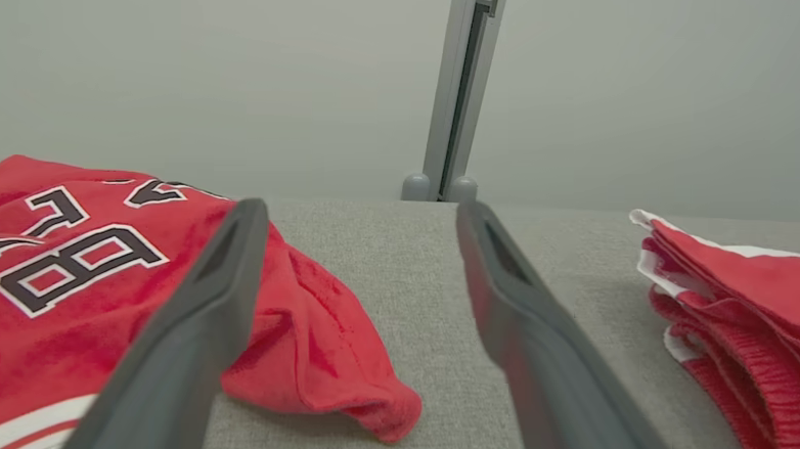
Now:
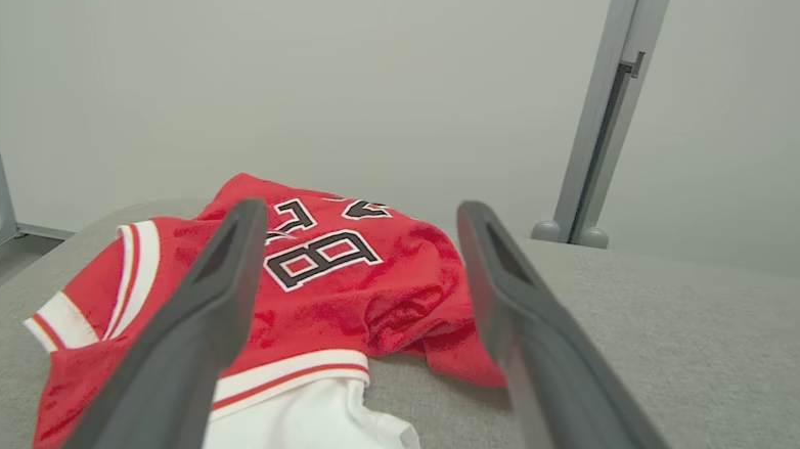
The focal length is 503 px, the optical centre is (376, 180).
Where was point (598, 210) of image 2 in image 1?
[466, 158]
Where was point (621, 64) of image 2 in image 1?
[478, 4]
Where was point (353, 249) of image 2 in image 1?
[123, 249]
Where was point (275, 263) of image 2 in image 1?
[12, 281]
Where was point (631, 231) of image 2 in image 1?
[501, 177]
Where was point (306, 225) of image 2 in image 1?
[72, 221]
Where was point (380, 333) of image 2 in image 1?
hidden
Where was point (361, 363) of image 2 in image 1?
hidden
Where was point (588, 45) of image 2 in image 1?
out of view
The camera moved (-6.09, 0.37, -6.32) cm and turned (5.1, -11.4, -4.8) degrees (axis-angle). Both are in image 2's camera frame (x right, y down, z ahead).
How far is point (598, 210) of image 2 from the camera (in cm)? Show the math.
Match in image 1: (466, 158)
Lens distortion: small
Without the rotation = (466, 158) rotated by (-5.1, 11.4, 4.8) degrees = (574, 215)
Parallax in x = 574 - 598 = -24 px
Pixels from centre = 574 - 376 = 198 px
Depth = (focal length * move right - pixels from centre * move ahead) / parallax = (503 * (-6.09) - 198 * (-6.32)) / (-24) = (-3063.27 - (-1251.36)) / (-24) = -1811.91 / (-24) = 75.5 cm
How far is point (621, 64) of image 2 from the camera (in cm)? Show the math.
Match in image 1: (478, 4)
Lens distortion: small
Without the rotation = (478, 4) rotated by (-5.1, 11.4, 4.8) degrees = (597, 57)
Parallax in x = 597 - 621 = -24 px
Pixels from centre = 597 - 376 = 221 px
Depth = (focal length * move right - pixels from centre * move ahead) / parallax = (503 * (-6.09) - 221 * (-6.32)) / (-24) = (-3063.27 - (-1396.72)) / (-24) = -1666.55 / (-24) = 69.4 cm
